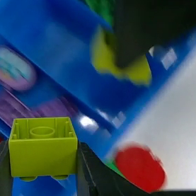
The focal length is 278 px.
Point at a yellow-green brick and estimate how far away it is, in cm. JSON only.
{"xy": [42, 146], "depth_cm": 12.7}
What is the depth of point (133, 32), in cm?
18.0
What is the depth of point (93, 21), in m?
0.321
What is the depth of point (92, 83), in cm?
35.4
